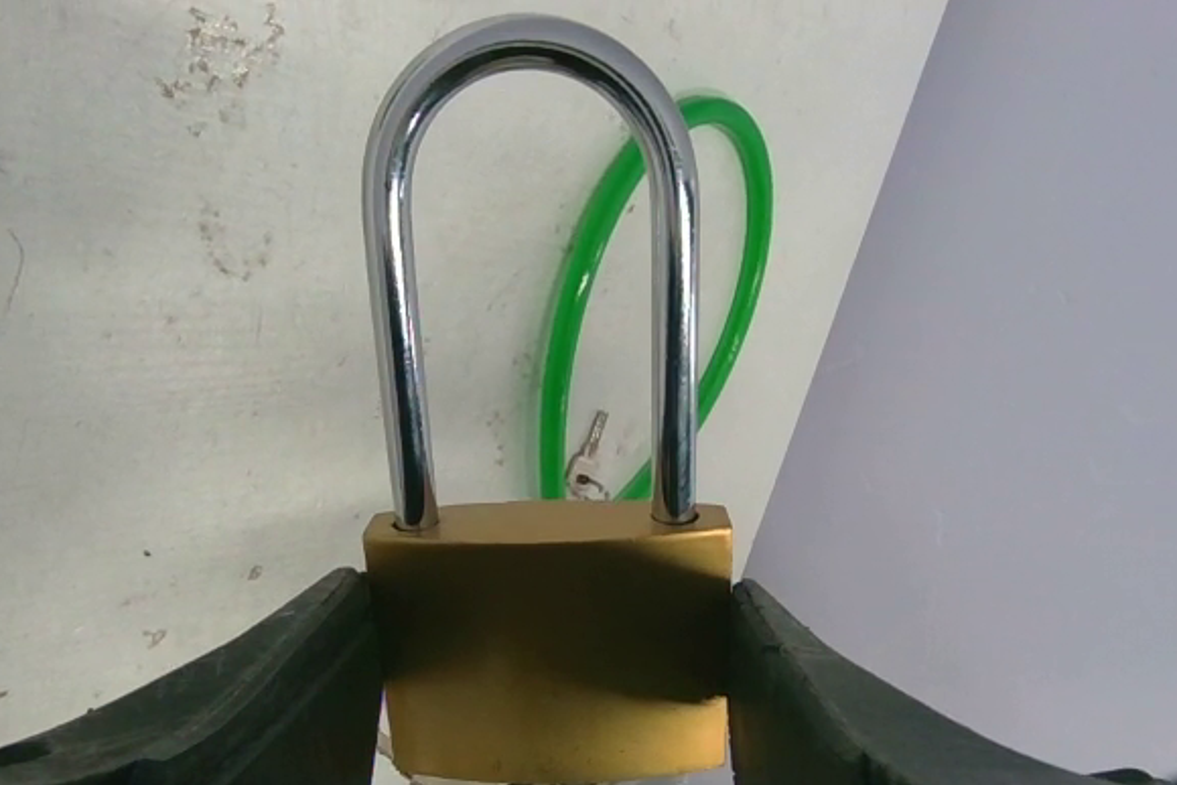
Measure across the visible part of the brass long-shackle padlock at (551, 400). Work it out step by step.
Physical size ≈ 4.7 cm
Edge pixels: (382, 400), (695, 400)
Size in the image = 695 - 382 = 313 px
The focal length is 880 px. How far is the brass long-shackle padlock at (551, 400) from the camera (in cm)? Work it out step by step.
Depth = focal length · physical size / size in the image = 880 · 4.7 / 313 = 13.2 cm
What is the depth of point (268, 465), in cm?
28.4
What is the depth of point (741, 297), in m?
0.502
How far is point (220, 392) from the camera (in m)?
0.258
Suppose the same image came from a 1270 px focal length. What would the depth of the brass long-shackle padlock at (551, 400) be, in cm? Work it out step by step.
Depth = focal length · physical size / size in the image = 1270 · 4.7 / 313 = 19.1 cm
